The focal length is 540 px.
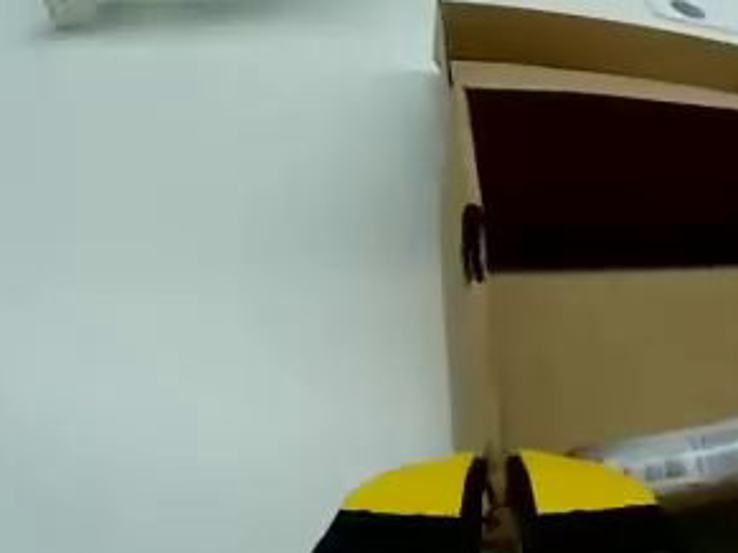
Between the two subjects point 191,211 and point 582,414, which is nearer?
point 582,414

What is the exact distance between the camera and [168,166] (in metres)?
0.306

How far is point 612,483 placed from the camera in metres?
0.092

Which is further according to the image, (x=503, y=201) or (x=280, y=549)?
(x=503, y=201)

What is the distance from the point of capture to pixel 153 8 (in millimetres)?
434

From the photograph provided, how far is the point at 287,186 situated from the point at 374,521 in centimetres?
22.9

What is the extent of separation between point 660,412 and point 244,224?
220mm

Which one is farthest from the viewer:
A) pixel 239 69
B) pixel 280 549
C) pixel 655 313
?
pixel 239 69

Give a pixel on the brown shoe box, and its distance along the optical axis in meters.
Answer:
(521, 351), 0.224 meters

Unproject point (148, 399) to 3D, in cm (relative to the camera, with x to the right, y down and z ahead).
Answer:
(-10.1, 5.6, 22.3)

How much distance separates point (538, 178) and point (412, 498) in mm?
170

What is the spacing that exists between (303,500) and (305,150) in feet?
0.638

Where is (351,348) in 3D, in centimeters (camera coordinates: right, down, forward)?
(-0.8, 3.1, 23.4)

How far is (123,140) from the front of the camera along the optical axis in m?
0.322

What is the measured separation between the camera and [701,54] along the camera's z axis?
307 mm

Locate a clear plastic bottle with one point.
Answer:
(711,447)

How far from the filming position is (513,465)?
110mm

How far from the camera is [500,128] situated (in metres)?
0.206

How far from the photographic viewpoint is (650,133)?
0.661 ft
